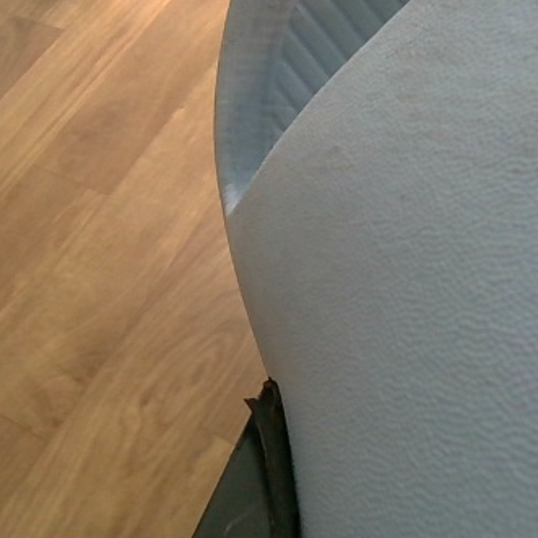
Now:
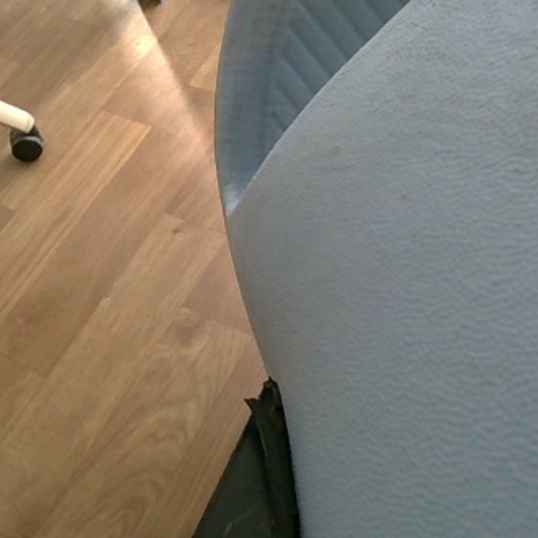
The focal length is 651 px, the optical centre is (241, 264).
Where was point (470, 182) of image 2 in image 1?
moved
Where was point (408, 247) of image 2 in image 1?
moved
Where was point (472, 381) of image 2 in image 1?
moved
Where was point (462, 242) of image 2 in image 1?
moved
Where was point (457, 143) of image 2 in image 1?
moved
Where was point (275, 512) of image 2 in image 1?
on the gripper
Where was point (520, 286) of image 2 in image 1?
moved
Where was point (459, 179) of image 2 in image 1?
moved
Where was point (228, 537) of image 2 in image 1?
on the gripper
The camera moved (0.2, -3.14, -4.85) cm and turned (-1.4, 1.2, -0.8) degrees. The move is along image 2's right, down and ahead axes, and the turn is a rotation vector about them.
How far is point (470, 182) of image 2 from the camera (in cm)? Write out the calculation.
Same point in image 1: it moved, so can't triangulate
Depth by eye ~ 6.5 cm
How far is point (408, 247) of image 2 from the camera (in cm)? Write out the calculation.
Same point in image 1: it moved, so can't triangulate
Depth by eye ~ 6.7 cm
